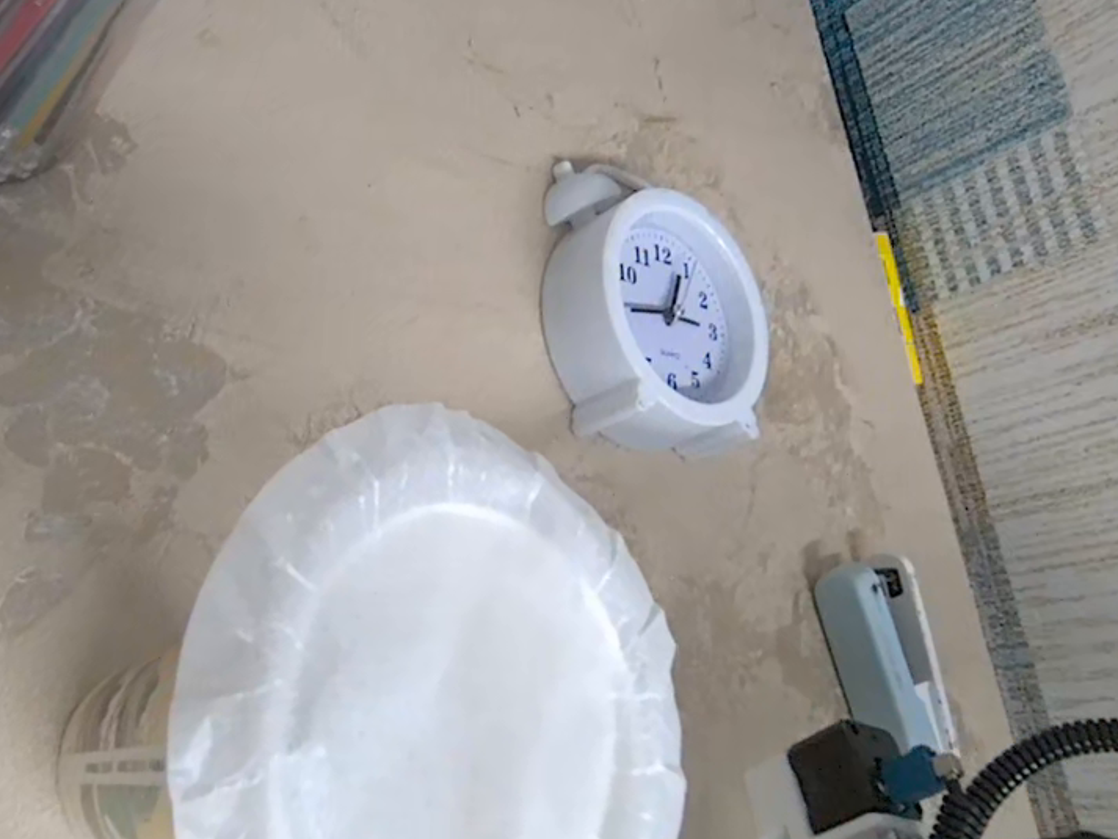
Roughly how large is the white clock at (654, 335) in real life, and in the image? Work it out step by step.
True span ~ 10.9 cm
Endpoints: (650, 447), (660, 189)
Span in pixels = sqrt((660 - 650)**2 + (447 - 189)**2) = 258 px
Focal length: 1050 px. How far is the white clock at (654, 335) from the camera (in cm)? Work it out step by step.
Depth = focal length * true span / span in pixels = 1050 * 10.9 / 258 = 44.4 cm
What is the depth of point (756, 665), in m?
0.490
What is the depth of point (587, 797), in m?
0.204
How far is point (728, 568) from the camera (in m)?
0.494
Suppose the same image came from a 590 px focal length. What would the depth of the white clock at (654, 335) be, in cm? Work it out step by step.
Depth = focal length * true span / span in pixels = 590 * 10.9 / 258 = 24.9 cm
